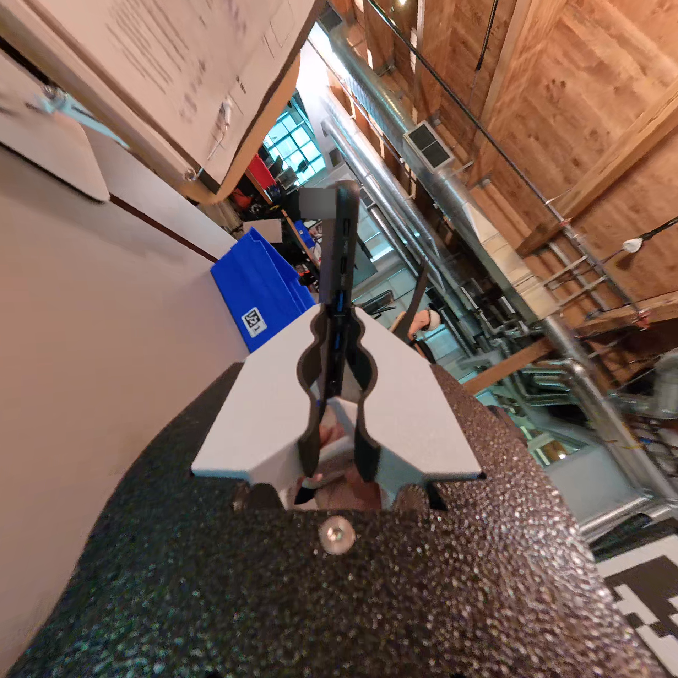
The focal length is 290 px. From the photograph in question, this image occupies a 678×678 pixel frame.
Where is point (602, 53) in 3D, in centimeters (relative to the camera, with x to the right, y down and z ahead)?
(199.5, -215.4, 216.8)

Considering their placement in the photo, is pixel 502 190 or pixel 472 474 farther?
pixel 502 190

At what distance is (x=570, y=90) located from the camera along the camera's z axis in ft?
8.227

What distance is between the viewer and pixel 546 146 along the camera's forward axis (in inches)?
118.82

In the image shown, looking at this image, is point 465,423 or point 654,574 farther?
point 654,574

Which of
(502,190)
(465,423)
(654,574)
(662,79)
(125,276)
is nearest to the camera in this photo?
(465,423)

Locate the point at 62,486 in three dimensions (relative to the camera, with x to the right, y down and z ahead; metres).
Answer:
(-0.142, 0.076, 0.147)

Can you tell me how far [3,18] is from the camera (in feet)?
0.538

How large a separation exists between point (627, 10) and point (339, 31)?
12.092ft

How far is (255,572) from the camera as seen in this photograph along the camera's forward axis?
0.045m

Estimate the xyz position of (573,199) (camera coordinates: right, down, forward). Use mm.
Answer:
(2154, -1270, 2621)

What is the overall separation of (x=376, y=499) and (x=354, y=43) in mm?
6748

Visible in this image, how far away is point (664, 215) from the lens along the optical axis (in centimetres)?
239.1

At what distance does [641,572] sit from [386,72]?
6.334 meters

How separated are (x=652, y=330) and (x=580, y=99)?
7.913 ft

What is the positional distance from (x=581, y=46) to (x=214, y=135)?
3.500 m

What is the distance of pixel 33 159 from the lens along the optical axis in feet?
0.840

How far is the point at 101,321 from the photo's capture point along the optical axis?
22.7cm

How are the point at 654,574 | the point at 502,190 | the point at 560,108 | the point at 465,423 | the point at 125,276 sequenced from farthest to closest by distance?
the point at 502,190 > the point at 560,108 > the point at 654,574 > the point at 125,276 > the point at 465,423

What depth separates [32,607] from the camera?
117 millimetres

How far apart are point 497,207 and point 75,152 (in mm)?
4824

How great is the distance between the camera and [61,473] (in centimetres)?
15.0

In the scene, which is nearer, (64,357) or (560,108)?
(64,357)
